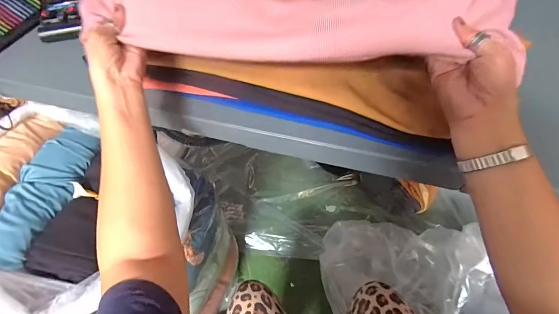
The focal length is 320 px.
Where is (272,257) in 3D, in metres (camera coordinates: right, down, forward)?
(-0.026, 0.334, 1.054)

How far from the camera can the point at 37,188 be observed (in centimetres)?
61.3

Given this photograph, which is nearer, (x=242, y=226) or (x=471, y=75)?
(x=471, y=75)

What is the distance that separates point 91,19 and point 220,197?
856 mm

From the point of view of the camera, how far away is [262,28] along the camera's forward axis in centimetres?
38.7

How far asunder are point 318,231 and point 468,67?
0.800 meters

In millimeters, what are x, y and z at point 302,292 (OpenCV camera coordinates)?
(67, 421, 996)

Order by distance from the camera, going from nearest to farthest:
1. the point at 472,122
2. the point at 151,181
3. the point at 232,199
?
the point at 472,122, the point at 151,181, the point at 232,199

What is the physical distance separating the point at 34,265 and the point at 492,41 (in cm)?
75.1

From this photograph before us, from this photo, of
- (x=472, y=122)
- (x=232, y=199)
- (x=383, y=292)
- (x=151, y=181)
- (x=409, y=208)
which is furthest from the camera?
(x=232, y=199)

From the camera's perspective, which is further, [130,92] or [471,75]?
[130,92]

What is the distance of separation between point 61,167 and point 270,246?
0.662m

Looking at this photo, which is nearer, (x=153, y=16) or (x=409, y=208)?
(x=153, y=16)

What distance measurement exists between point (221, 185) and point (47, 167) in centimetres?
61.2

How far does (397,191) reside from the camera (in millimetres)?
1033

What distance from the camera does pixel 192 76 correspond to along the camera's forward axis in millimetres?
466

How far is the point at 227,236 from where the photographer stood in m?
0.869

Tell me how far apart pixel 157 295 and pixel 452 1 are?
0.385m

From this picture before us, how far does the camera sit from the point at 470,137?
30.8cm

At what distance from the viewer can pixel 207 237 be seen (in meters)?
0.671

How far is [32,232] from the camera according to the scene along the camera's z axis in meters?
0.575

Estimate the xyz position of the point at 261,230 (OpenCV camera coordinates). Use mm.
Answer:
(-68, 252, 1084)

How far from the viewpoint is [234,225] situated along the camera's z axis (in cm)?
111.4
